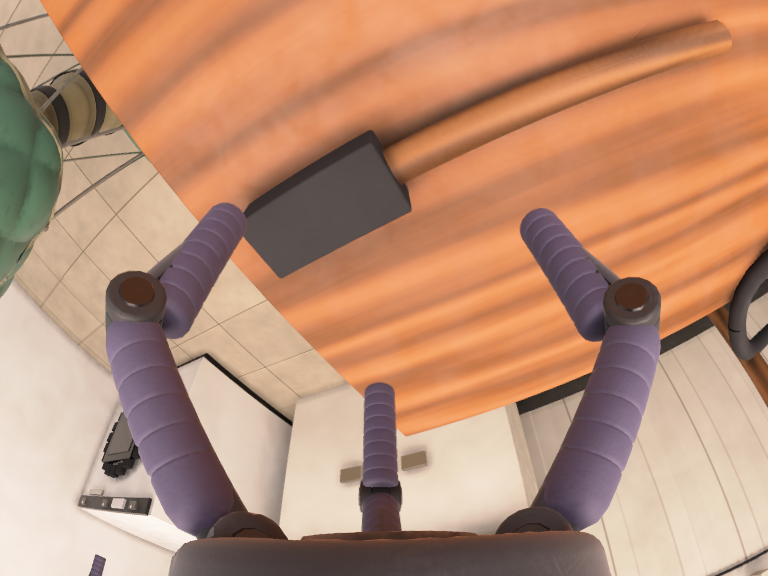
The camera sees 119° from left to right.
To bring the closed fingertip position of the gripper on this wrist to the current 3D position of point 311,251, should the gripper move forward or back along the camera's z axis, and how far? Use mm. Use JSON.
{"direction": "forward", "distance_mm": 74}

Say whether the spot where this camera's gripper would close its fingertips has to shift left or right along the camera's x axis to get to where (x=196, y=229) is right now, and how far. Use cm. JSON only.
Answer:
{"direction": "left", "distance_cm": 5.1}

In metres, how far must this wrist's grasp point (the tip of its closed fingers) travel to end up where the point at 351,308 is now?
0.145

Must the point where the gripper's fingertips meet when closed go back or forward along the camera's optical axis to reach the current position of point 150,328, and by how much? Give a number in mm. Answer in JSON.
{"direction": "back", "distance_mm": 67}

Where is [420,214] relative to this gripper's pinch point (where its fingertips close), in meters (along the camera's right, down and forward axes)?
(0.023, -0.046, 0.095)

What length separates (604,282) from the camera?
7.7 cm

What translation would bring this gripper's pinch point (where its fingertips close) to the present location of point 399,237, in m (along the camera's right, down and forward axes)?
(0.010, -0.033, 0.105)

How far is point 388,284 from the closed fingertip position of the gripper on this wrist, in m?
0.129

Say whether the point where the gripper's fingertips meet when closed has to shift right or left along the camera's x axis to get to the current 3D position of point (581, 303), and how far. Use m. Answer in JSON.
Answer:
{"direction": "right", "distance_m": 0.046}

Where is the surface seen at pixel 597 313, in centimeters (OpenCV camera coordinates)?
(4.8, 0.6, 7.3)

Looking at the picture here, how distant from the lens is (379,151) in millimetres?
175

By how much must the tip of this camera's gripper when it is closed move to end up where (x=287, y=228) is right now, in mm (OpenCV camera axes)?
(-52, -33, 65)

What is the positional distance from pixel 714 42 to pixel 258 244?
0.305 m

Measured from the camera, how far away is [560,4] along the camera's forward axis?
0.462 feet

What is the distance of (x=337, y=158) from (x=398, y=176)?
0.033m

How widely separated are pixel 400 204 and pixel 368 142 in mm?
37

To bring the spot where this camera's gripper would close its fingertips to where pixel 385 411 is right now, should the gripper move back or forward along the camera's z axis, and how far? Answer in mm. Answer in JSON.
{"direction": "forward", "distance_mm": 19}

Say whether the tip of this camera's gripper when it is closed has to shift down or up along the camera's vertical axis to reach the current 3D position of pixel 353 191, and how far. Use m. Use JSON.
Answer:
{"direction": "up", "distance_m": 0.050}

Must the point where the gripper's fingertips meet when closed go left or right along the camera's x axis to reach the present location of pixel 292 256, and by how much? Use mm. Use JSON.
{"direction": "left", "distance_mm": 52}

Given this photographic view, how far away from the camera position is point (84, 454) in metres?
1.411
